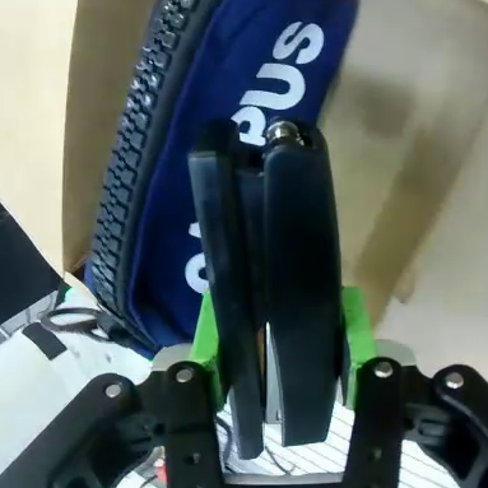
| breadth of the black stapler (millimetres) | 34 |
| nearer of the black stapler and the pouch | black stapler |
